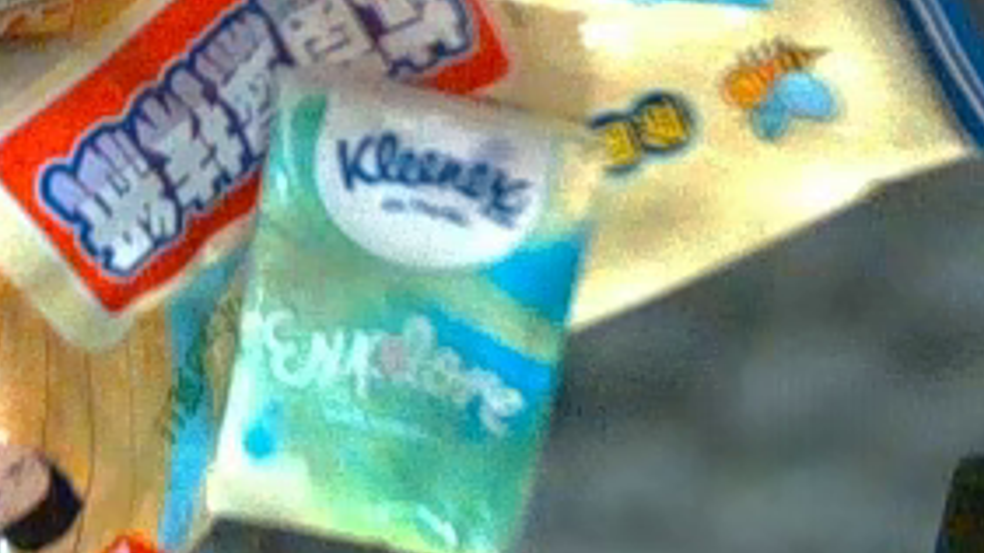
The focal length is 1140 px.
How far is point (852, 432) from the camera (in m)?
0.216
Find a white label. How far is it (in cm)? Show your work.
Pixel: (432, 180)
Edge pixels: (314, 163), (538, 218)
Span in the image = sqrt((538 - 314)**2 + (218 - 163)**2) = 231 px
Actual span ~ 3.5 cm
Distance from the camera = focal length * actual span / span in the image = 1140 * 3.5 / 231 = 17.3 cm
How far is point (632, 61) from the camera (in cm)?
19.4
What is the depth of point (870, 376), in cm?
21.4
